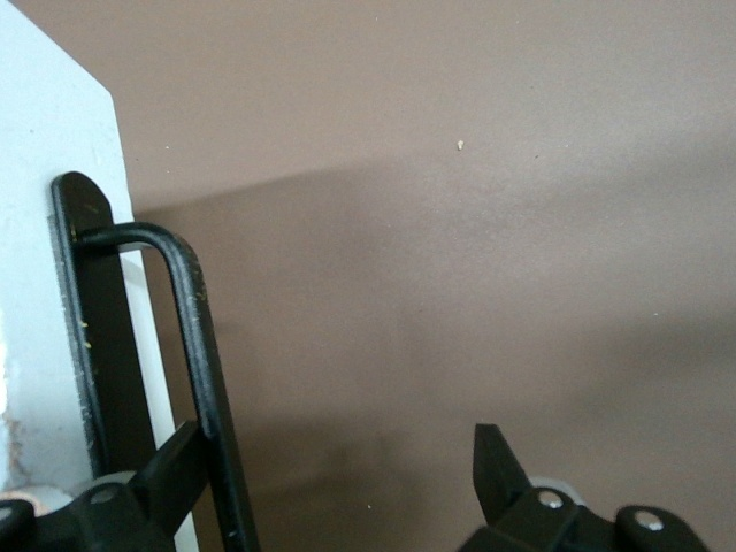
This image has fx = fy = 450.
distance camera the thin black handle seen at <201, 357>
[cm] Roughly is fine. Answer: 14 centimetres
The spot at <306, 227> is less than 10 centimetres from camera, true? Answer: Nope
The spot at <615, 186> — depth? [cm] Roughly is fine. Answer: 29 centimetres
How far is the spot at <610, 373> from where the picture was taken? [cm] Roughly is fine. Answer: 28 centimetres
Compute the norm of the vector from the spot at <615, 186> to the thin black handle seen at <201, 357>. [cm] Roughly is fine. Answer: 27 centimetres
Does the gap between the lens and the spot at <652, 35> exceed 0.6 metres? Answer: Nope
